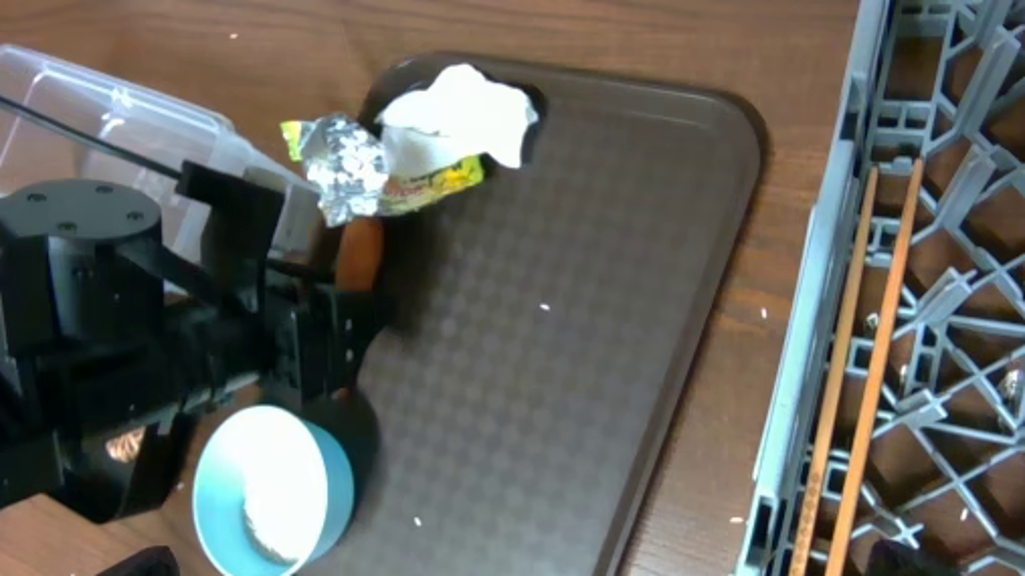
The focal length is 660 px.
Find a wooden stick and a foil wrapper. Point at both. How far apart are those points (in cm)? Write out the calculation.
Wooden stick: at (918, 170), depth ≈ 34.1 cm
Foil wrapper: at (334, 148), depth ≈ 47.3 cm
Gap across the image ≈ 34.8 cm
Depth gap = 47.3 - 34.1 = 13.2 cm
Total distance = sqrt(gap across the image^2 + depth gap^2) = sqrt(34.8^2 + 13.2^2) = 37.2 cm
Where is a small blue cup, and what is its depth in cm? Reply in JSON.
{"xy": [271, 445], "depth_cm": 47.3}
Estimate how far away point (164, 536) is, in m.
0.535
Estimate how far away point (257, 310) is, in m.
0.374
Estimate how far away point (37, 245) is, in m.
0.257
